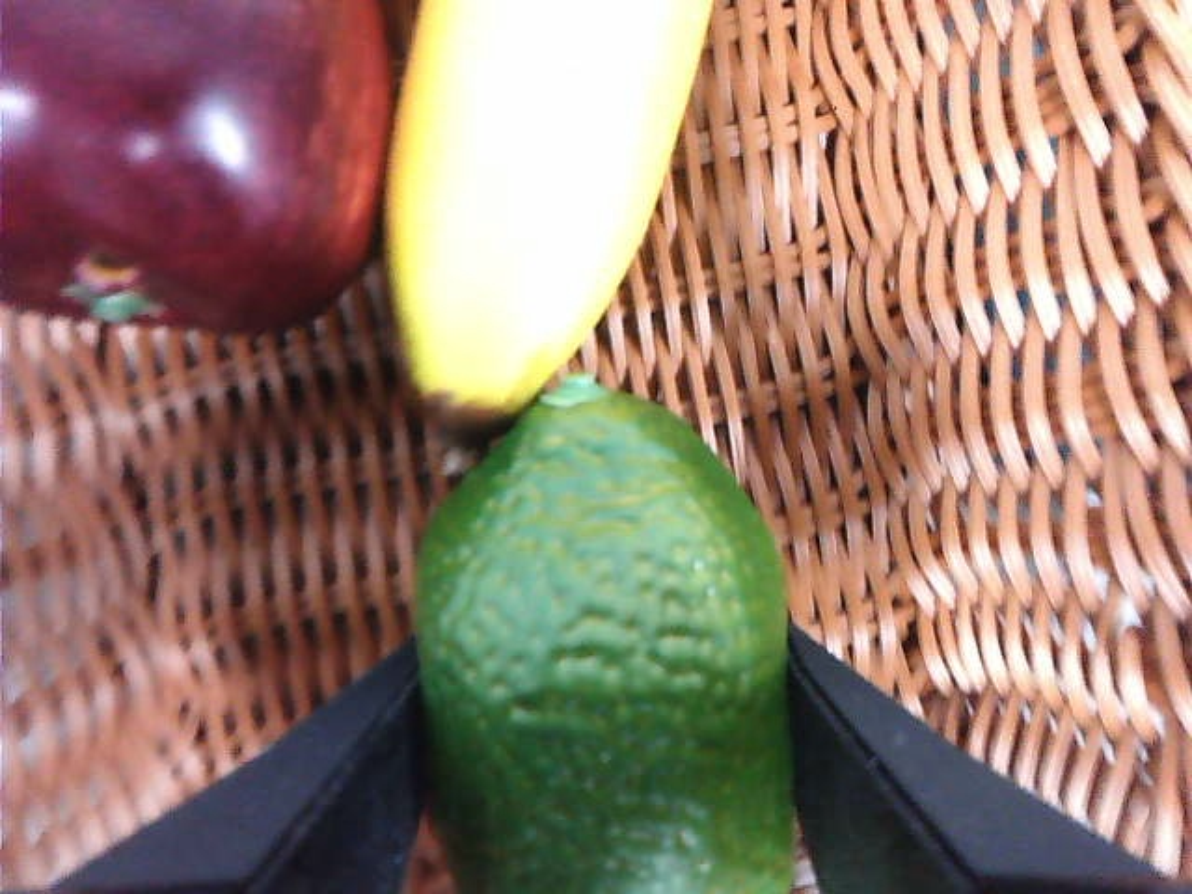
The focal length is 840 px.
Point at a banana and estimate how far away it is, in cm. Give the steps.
Pixel: (513, 189)
Opposite edges: (391, 172), (647, 227)
Size in the image = sqrt((647 - 391)^2 + (227 - 172)^2) = 262 px
Real size ≈ 3.7 cm
Distance from the camera = focal length * real size / size in the image = 840 * 3.7 / 262 = 11.9 cm
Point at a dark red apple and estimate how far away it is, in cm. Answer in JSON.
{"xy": [189, 151], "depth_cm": 9.5}
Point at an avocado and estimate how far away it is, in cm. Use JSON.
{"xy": [608, 652], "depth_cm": 8.7}
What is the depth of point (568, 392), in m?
0.115
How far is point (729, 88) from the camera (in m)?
0.155
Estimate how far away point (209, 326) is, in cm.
12.0
